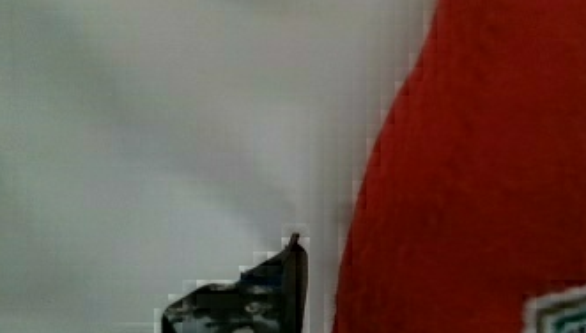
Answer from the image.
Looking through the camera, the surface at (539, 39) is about 7 in away.
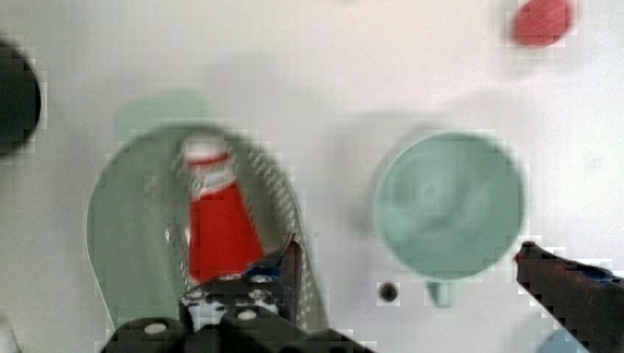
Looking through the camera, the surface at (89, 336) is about 17 in away.
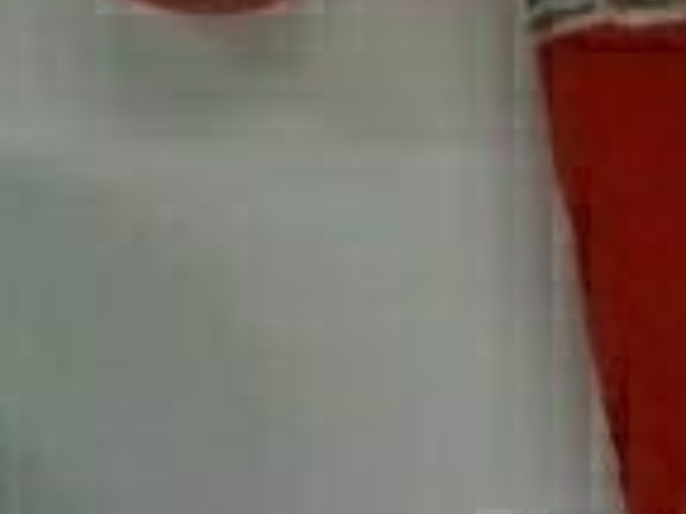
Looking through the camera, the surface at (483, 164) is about 11 in away.
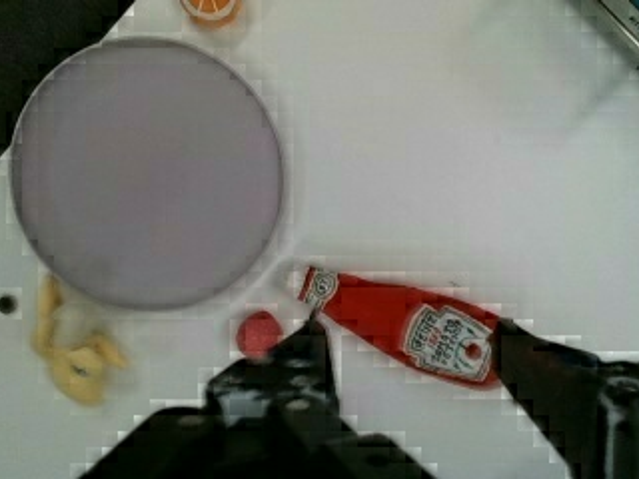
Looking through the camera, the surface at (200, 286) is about 22 in away.
